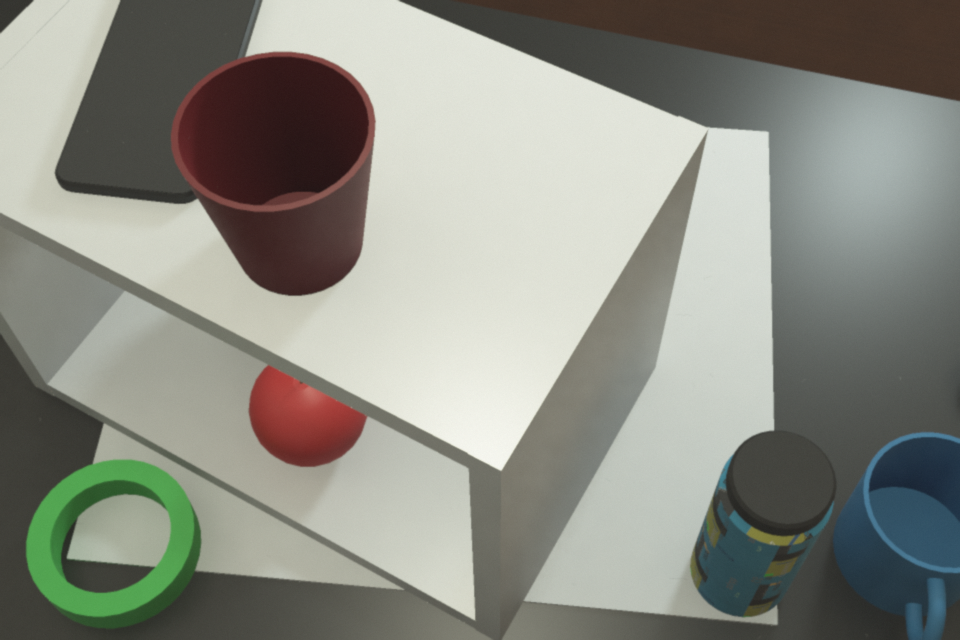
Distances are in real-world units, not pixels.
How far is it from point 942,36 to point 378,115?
2.667 ft

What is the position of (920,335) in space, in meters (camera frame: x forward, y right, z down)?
(0.917, 0.313, 0.011)

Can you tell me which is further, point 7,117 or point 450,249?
point 7,117

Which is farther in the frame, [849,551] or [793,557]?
[849,551]

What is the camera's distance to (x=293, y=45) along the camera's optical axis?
2.336 ft

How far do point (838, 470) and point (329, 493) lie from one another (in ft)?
1.113

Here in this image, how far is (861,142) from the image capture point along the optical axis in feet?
3.300

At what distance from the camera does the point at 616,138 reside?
67.6 cm

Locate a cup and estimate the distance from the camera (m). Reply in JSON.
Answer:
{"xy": [279, 158], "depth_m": 0.636}

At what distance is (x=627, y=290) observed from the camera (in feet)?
2.199

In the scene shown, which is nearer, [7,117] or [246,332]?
[246,332]

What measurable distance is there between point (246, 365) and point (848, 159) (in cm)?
48.5

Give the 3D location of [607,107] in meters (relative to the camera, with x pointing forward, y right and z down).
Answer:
(0.687, 0.068, -0.113)

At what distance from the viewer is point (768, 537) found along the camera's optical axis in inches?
27.50

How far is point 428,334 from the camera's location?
2.023 ft

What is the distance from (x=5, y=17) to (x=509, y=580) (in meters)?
0.676

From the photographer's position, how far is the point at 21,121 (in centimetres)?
68.6

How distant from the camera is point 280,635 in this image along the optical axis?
811 mm

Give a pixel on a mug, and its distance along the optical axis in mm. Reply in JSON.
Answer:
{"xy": [913, 524], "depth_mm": 840}
